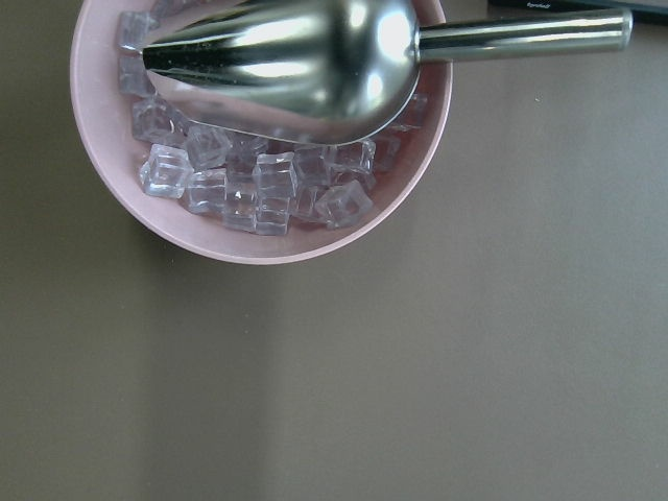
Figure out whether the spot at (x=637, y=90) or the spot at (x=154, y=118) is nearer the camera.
the spot at (x=154, y=118)

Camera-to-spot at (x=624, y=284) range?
approximately 35.3cm

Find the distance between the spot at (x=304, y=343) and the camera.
approximately 35.4cm

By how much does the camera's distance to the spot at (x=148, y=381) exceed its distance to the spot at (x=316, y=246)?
approximately 9.1cm

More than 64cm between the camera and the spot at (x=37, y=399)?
nope

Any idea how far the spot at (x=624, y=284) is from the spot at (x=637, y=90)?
approximately 14.2cm

